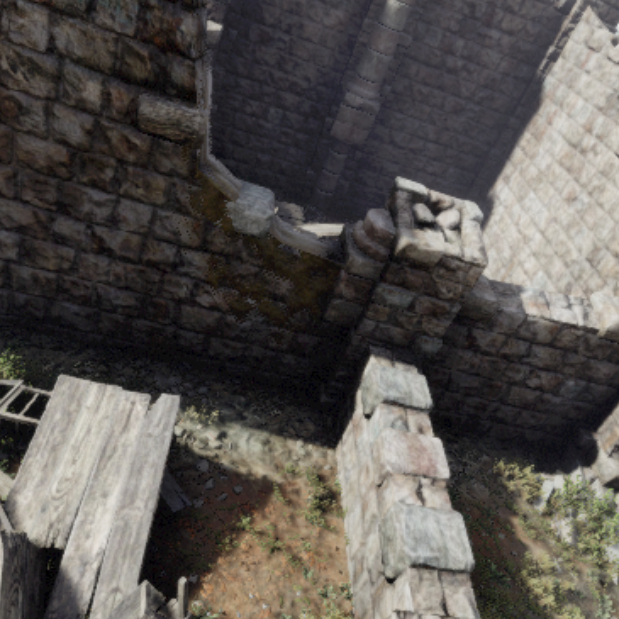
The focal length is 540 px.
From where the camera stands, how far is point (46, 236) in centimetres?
751

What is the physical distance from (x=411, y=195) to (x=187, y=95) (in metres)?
3.32

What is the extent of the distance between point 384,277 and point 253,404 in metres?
2.97

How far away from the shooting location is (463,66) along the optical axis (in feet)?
49.1

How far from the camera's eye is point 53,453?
6156 millimetres

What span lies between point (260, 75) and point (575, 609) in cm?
1417

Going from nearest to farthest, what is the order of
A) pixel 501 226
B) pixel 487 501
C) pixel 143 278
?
pixel 143 278 < pixel 487 501 < pixel 501 226

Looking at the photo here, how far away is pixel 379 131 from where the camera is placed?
16026mm

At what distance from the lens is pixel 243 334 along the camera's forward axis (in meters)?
8.53

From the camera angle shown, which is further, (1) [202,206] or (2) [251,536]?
(1) [202,206]

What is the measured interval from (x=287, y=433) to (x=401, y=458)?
2.50 metres

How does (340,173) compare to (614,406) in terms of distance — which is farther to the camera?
(340,173)

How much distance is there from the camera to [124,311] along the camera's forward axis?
824 cm

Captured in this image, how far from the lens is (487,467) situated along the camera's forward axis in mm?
9285

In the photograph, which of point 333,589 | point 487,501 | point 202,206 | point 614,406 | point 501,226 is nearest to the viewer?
point 333,589

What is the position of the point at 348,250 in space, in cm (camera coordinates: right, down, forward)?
(58, -84, 770)

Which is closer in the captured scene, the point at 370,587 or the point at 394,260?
the point at 370,587

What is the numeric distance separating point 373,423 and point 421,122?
1146cm

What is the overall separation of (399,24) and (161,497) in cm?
1265

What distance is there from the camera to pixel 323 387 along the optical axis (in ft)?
29.6

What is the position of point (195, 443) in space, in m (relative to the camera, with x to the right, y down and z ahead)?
(-1.53, 1.84, 7.54)

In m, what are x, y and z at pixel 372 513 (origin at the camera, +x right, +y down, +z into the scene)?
(0.77, 2.46, 6.45)

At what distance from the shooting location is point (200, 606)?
5.74 m
